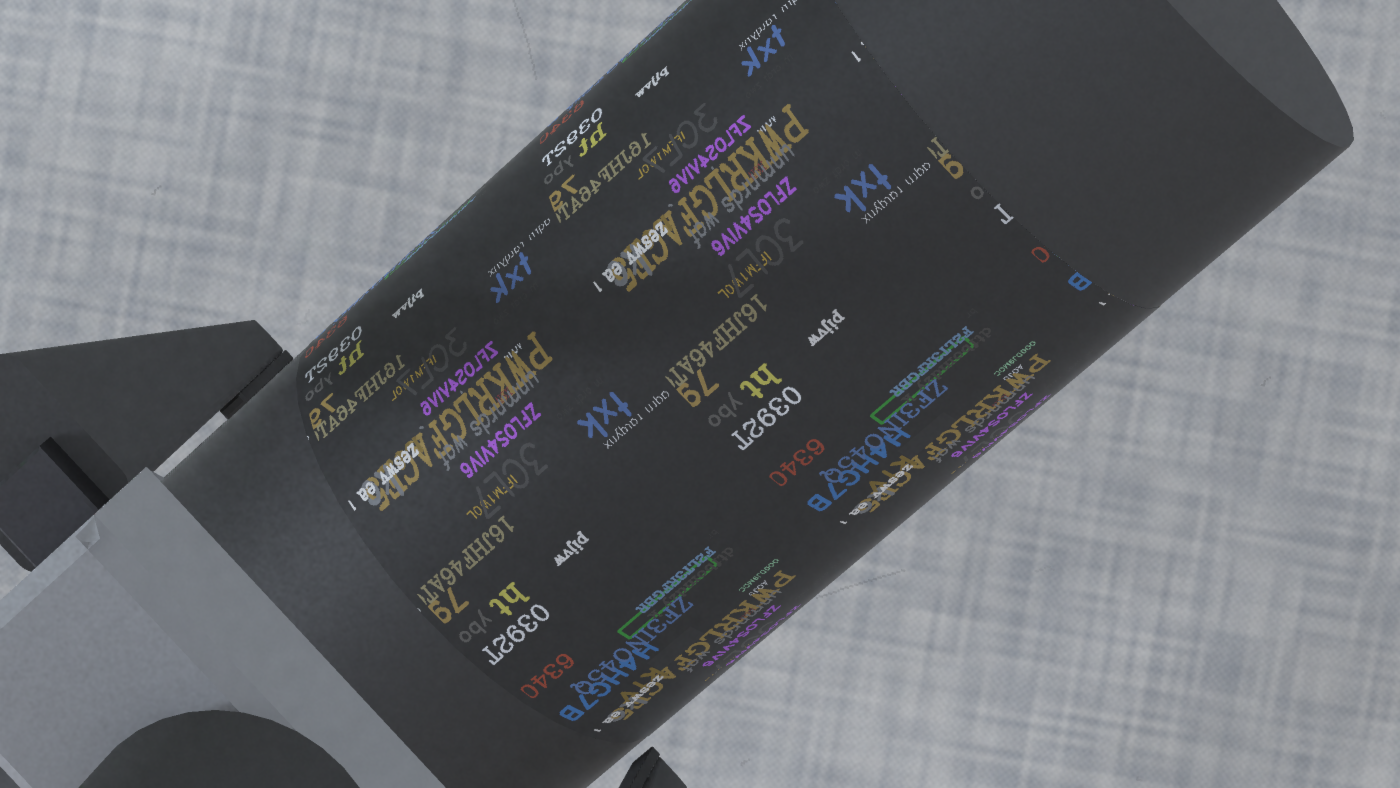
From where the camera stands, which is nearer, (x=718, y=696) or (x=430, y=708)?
(x=430, y=708)

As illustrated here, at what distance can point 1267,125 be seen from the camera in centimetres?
63.5

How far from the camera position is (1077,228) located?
2.096ft

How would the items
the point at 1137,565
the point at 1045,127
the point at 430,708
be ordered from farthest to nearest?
the point at 1137,565
the point at 430,708
the point at 1045,127

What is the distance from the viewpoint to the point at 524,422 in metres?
0.66

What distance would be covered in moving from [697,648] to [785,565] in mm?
22

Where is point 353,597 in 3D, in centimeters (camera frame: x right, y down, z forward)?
(-5.6, 3.3, 67.2)

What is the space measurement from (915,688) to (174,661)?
1.128 ft

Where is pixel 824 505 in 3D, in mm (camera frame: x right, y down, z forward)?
(20, 18, 664)

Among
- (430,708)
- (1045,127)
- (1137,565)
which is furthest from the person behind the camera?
(1137,565)

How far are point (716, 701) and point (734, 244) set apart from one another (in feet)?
0.84

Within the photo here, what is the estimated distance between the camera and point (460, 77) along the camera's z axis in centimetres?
88.3

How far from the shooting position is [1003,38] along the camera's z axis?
0.63 m

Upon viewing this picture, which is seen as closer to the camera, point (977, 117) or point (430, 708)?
point (977, 117)

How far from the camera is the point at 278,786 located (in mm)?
544

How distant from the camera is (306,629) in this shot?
0.68 metres

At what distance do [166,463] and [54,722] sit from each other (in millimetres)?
318

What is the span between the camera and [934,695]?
88.6 centimetres

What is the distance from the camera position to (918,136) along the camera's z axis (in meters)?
0.63

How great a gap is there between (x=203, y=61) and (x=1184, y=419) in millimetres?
221

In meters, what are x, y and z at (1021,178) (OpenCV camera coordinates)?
(0.049, -0.033, 0.634)

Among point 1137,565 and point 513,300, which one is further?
point 1137,565

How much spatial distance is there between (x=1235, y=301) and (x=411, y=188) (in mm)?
176
